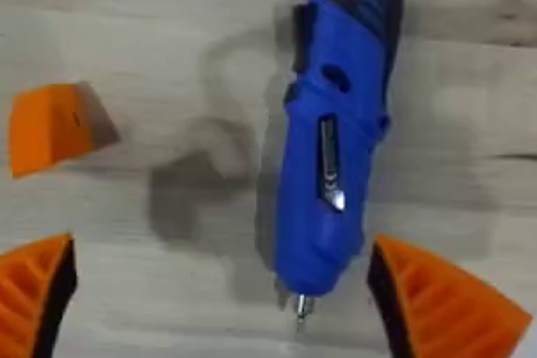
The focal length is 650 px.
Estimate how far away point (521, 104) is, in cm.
36.3
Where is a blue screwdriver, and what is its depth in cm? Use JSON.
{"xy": [349, 16], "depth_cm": 32.2}
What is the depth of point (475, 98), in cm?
36.3
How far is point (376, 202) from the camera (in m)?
0.377
